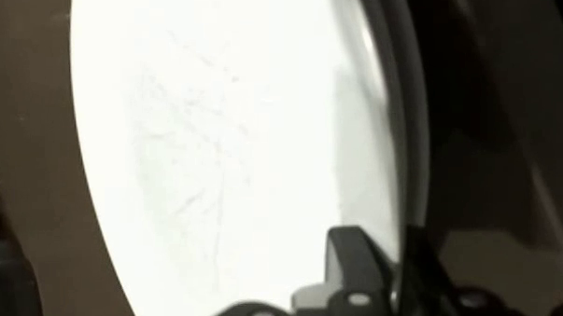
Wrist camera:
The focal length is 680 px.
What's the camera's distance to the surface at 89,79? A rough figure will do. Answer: ~29 cm
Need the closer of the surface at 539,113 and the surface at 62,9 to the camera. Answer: the surface at 539,113
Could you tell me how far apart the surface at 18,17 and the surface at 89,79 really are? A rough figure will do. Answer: ~20 cm
